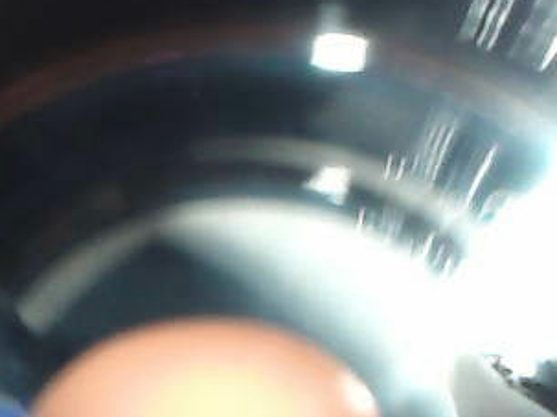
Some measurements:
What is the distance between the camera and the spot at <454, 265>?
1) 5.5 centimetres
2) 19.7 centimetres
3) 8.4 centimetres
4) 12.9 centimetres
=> 2
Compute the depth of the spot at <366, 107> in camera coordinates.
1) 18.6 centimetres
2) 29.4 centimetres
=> 1
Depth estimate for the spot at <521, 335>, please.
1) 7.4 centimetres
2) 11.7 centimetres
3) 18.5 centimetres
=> 3
